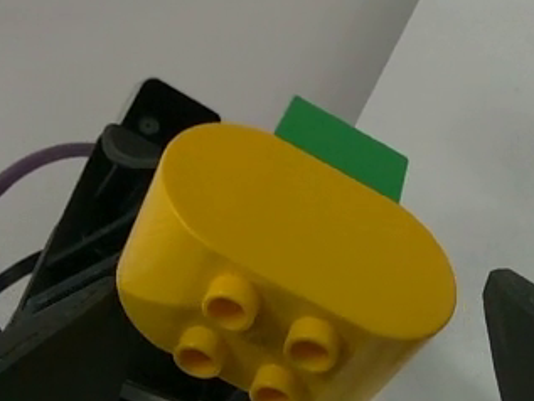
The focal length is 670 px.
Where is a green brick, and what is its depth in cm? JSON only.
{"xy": [307, 127], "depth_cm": 14.9}
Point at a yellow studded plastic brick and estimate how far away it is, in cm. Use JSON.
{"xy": [288, 283], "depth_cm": 10.1}
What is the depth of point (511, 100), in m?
0.478
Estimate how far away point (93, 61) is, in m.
0.667
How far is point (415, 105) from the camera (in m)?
0.606
